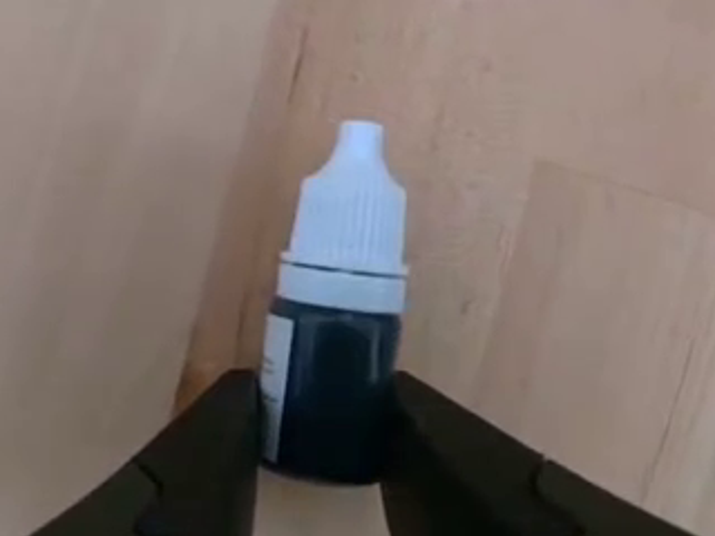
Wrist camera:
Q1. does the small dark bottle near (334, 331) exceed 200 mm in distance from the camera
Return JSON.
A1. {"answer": false}

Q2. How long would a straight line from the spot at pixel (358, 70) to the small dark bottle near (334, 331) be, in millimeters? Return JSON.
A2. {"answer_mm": 38}

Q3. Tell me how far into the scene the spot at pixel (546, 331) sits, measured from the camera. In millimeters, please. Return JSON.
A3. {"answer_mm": 117}

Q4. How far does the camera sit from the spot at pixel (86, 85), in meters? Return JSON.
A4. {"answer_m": 0.093}

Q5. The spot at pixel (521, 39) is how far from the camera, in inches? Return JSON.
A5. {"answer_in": 4.4}

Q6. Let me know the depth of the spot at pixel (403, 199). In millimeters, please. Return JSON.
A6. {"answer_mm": 97}

